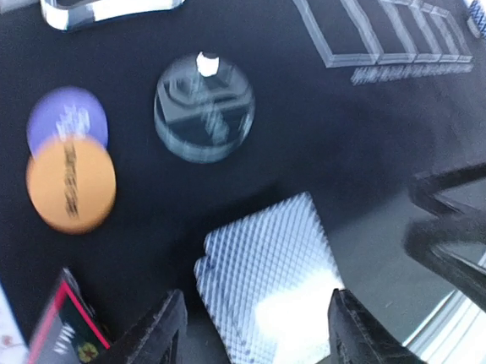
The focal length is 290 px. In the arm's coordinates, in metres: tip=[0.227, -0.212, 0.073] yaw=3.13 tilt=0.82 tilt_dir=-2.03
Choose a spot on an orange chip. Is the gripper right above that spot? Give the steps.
Orange chip: at (71, 182)
Spot straight below the gripper: (224, 286)
Error right in the image: about -0.079 m
Error up in the image: about 0.046 m
Image right, in the arm's axes = (cos(yaw), sin(yaw)) = (cos(3.13), sin(3.13)) = (-1.000, 0.012)
Image up, in the arm's axes = (-sin(yaw), cos(yaw)) = (-0.012, -1.000)
Move = error right * image right + error up * image up = -0.079 * (-1.000, 0.012) + 0.046 * (-0.012, -1.000) = (0.078, -0.047) m
Goal = tip + move = (0.227, -0.212) + (0.078, -0.047) = (0.305, -0.259) m
Length of the move = sqrt(0.078^2 + (-0.047)^2) = 0.091 m
Lined up (within 0.02 m)? 0.091 >= 0.02, so no
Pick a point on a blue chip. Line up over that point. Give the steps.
Blue chip: at (66, 112)
Spot straight below the gripper: (224, 286)
Error right in the image: about -0.089 m
Error up in the image: about 0.084 m
Image right, in the arm's axes = (cos(yaw), sin(yaw)) = (cos(3.13), sin(3.13)) = (-1.000, 0.012)
Image up, in the arm's axes = (-sin(yaw), cos(yaw)) = (-0.012, -1.000)
Move = error right * image right + error up * image up = -0.089 * (-1.000, 0.012) + 0.084 * (-0.012, -1.000) = (0.088, -0.085) m
Goal = tip + move = (0.227, -0.212) + (0.088, -0.085) = (0.315, -0.297) m
Length of the move = sqrt(0.088^2 + (-0.085)^2) = 0.122 m
Already lined up (within 0.02 m)? 0.122 >= 0.02, so no
